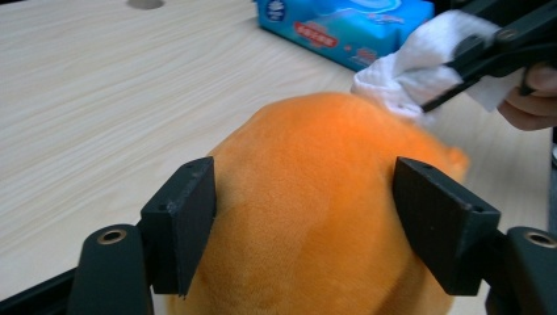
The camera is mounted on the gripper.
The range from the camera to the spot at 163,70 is 29 centimeters.
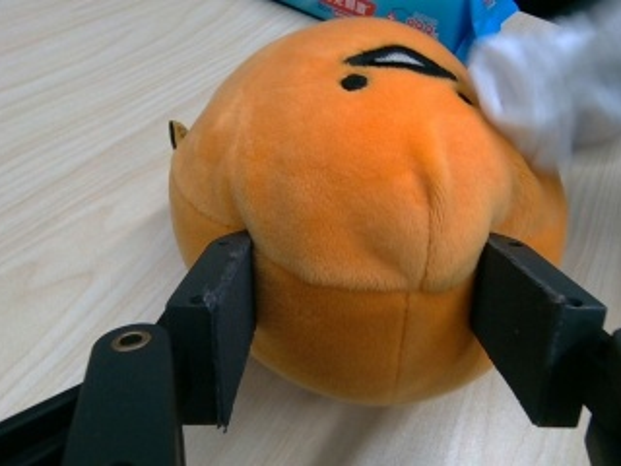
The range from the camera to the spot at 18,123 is 22 centimeters.
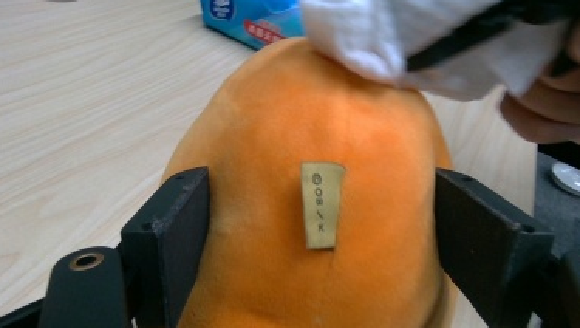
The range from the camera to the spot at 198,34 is 36 centimeters.
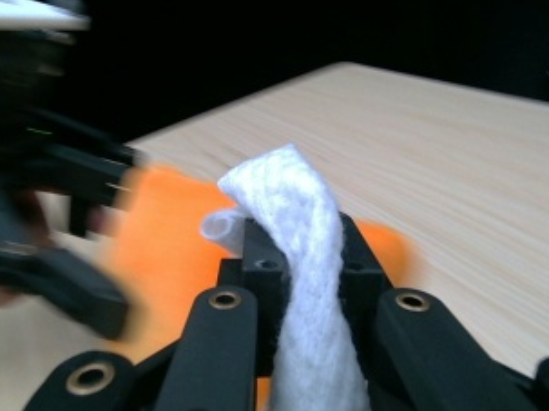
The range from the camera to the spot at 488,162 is 38 centimeters.
